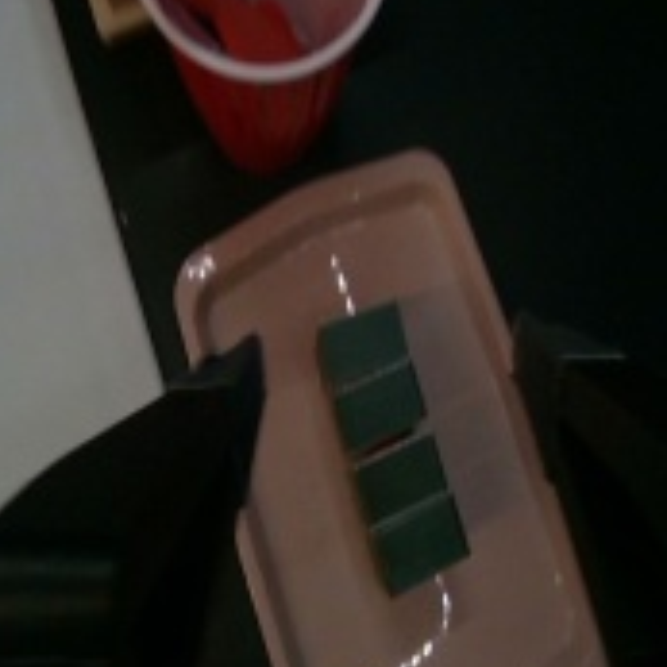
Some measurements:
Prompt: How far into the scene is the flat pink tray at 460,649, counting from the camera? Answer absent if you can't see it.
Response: Approximately 29.0 centimeters.

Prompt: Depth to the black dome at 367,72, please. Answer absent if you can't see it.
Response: absent

